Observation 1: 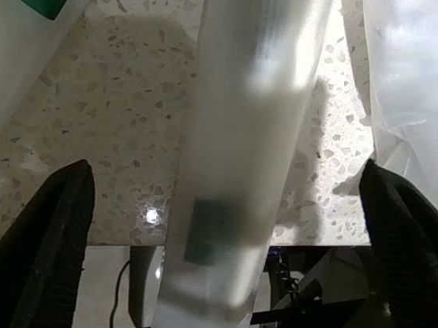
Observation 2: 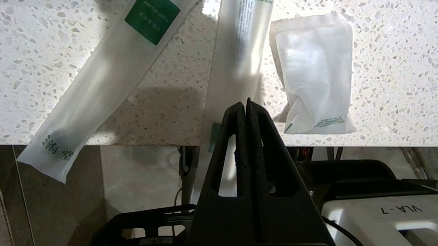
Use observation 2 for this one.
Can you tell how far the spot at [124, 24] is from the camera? Along the camera's viewing axis, the spot at [124, 24] is 17.7cm out.
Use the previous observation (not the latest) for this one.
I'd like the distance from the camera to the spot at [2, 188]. The distance from the camera to the spot at [2, 188] comes out to 16.5cm.
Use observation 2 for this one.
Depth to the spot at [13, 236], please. In camera coordinates, the spot at [13, 236] has a depth of 56.2cm.
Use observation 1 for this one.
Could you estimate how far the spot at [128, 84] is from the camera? From the lens, the spot at [128, 84] is about 15.7cm away.
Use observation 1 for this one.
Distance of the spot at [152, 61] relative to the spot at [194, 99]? The actual distance between the spot at [194, 99] and the spot at [152, 61] is close to 1.7cm.
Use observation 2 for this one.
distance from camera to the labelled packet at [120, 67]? Looking through the camera, the labelled packet at [120, 67] is about 18.3cm away.
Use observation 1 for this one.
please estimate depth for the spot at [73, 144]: From the lens, the spot at [73, 144] is about 16.3cm away.
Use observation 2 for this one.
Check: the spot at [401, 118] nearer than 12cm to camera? no
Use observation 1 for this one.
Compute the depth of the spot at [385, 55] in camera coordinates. The spot at [385, 55] sits 14.9cm from the camera.
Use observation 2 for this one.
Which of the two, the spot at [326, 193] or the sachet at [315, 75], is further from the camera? When the spot at [326, 193] and the sachet at [315, 75] are compared by camera distance, the farther is the spot at [326, 193].
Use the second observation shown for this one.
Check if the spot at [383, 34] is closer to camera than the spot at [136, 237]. yes
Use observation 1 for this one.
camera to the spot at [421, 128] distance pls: Relative to the camera, the spot at [421, 128] sits at a depth of 15.7cm.
